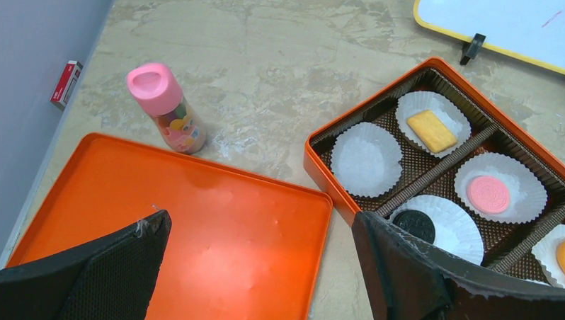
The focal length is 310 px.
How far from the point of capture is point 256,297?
312 mm

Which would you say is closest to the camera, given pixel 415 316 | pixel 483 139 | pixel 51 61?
pixel 415 316

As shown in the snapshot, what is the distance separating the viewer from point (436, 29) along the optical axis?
0.423 meters

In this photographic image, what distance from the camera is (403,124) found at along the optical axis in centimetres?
36.3

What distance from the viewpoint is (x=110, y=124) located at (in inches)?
15.85

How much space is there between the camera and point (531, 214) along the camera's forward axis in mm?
309

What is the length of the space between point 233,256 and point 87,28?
1.462 ft

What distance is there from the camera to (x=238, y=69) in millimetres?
433

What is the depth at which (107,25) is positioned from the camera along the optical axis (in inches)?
18.72

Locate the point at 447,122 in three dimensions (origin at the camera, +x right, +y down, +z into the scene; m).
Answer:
(0.203, -0.046, 0.370)

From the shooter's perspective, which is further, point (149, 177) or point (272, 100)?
point (272, 100)

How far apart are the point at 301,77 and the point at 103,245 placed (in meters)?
0.367

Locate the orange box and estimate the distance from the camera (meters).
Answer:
[318,160], 0.313 meters

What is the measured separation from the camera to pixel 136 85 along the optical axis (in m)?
0.272

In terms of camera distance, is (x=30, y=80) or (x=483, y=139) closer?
(x=483, y=139)

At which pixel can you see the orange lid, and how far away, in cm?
(192,241), 33.8 cm

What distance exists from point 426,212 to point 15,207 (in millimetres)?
507

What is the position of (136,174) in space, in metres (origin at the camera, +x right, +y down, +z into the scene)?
(-0.179, 0.018, 0.372)

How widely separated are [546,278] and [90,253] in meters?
0.403
